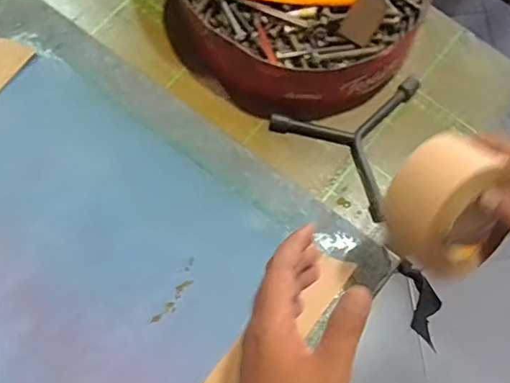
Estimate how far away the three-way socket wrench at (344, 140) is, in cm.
55.8
